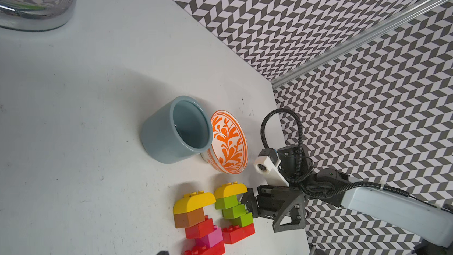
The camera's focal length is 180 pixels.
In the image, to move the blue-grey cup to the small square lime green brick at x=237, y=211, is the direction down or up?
down
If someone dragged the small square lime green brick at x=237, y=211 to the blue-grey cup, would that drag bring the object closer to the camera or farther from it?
closer
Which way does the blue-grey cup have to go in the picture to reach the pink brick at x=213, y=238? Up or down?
down
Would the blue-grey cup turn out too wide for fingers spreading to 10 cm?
no
